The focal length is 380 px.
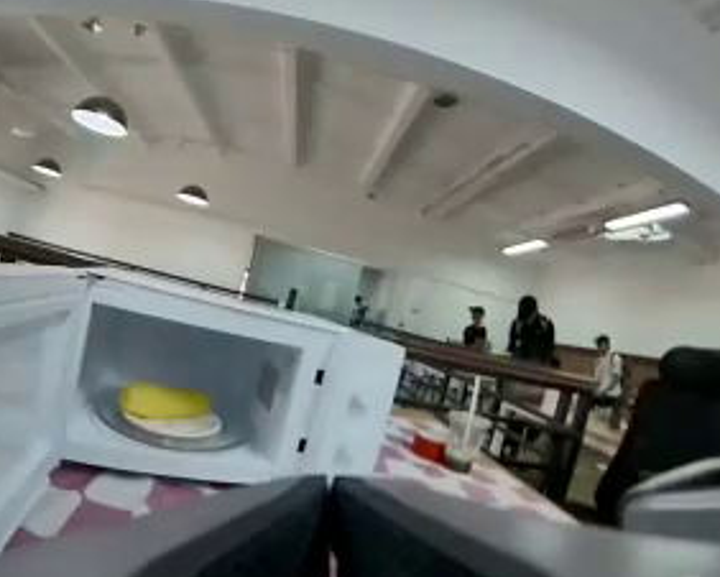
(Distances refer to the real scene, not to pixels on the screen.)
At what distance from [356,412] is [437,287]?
5.32m

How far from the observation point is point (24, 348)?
25.9cm

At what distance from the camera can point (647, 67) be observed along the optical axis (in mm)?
1685

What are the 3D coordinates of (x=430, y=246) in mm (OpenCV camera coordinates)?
(1052, -626, 5729)

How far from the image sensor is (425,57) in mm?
1487

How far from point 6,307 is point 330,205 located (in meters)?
5.48

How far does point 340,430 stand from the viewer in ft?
1.67

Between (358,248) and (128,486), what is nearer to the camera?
(128,486)

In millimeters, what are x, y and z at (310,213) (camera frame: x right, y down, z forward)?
(-711, -1095, 5477)

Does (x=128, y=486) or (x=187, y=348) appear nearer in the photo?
(x=128, y=486)

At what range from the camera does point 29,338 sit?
266 mm

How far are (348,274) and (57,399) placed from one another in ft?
17.47

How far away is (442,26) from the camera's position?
149.4 cm

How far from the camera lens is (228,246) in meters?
5.33

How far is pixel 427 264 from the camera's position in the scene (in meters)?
5.70

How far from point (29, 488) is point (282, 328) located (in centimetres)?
34.5

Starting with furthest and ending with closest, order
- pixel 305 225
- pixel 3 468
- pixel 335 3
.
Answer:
pixel 305 225
pixel 335 3
pixel 3 468
